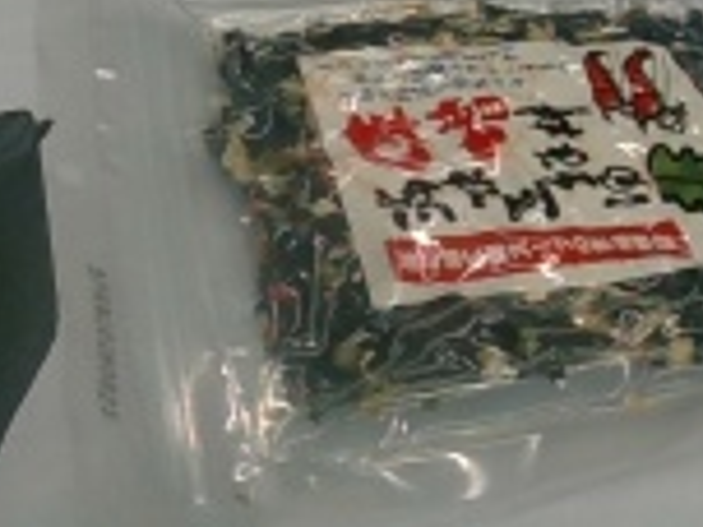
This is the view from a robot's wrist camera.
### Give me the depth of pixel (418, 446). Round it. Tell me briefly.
Relative to the camera, pixel (418, 446) sits at a depth of 23 cm.

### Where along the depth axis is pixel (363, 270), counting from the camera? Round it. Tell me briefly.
The distance from the camera to pixel (363, 270) is 24 cm.

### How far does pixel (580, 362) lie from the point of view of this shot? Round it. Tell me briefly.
The distance between the lens and pixel (580, 362) is 23 cm.

